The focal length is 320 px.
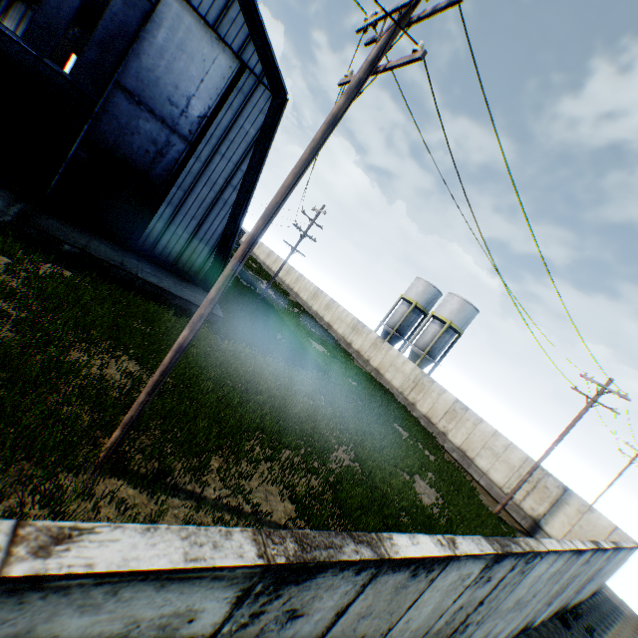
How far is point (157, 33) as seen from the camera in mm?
13367

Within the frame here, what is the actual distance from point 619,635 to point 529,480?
7109 millimetres

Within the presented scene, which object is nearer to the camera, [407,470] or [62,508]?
[62,508]

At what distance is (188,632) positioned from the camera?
5.81 ft

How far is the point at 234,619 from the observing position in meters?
1.93

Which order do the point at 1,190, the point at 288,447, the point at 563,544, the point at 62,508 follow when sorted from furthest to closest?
1. the point at 1,190
2. the point at 288,447
3. the point at 563,544
4. the point at 62,508

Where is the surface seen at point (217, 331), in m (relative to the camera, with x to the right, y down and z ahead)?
(-4.96, 0.61, 15.62)

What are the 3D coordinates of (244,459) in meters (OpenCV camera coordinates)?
(-2.06, 3.88, 8.84)

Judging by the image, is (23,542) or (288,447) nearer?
(23,542)

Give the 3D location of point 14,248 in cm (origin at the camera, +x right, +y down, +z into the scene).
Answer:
(-990, -229, 1038)

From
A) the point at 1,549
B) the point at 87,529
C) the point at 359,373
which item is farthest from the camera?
the point at 359,373

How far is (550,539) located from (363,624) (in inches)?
209

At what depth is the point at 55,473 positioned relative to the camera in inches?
193

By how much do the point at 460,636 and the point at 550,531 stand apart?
19.0 m

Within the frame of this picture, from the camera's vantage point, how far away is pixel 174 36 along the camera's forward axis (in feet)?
44.8

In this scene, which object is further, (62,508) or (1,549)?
(62,508)

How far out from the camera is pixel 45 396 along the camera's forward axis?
5.96m

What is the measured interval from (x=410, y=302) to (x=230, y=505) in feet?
123

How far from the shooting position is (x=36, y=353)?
707 centimetres

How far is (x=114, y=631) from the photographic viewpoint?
4.91 feet

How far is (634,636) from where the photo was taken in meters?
15.9

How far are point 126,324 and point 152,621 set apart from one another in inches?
415

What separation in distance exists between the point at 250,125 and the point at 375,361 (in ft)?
79.4
